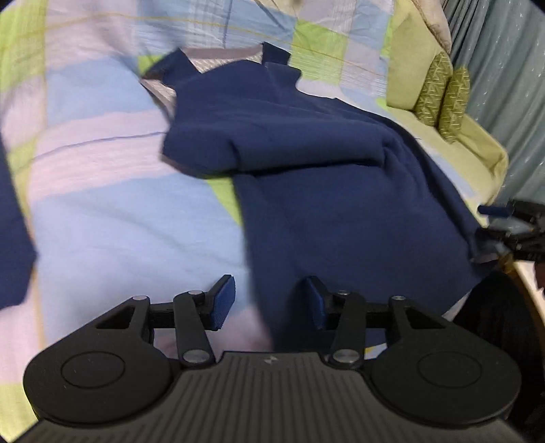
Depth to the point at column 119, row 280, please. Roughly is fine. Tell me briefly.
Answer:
The depth is 0.13 metres.
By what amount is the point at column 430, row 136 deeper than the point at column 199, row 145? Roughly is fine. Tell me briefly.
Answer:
0.60 metres, approximately.
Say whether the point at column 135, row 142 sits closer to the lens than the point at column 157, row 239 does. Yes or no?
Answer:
no
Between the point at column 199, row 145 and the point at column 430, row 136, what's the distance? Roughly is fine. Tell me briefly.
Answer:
About 0.93 metres apart.
